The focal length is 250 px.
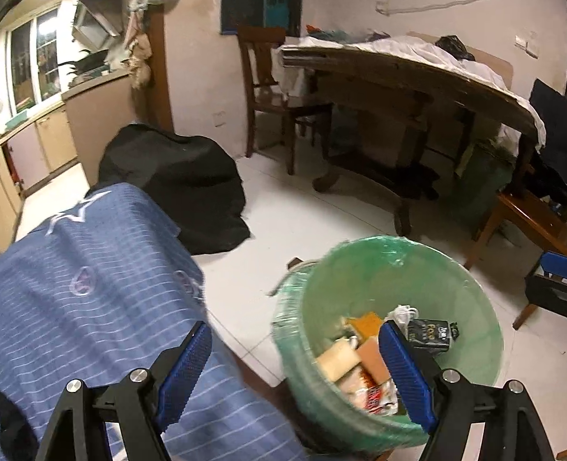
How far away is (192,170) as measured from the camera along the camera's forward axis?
3.527 feet

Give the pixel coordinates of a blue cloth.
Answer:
[70, 283]

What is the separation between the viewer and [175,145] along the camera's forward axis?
3.877ft

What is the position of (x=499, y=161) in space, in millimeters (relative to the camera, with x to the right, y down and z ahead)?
(1110, -403, 919)

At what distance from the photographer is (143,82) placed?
3.438 feet

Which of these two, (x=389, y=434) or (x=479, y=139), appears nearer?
(x=389, y=434)

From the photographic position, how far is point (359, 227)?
3.678ft

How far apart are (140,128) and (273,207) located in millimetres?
909

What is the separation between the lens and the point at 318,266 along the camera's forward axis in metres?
0.282

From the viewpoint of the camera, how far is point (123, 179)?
958 millimetres

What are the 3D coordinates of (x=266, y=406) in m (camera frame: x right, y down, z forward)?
(-0.015, 0.129, 0.153)

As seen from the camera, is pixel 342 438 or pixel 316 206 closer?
pixel 342 438

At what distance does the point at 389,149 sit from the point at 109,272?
46.62 inches

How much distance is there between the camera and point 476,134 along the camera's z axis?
3.871 ft

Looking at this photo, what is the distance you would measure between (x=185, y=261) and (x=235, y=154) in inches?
56.42

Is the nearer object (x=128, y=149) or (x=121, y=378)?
(x=121, y=378)

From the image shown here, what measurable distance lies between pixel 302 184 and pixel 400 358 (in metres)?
1.387

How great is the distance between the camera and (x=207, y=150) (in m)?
1.164
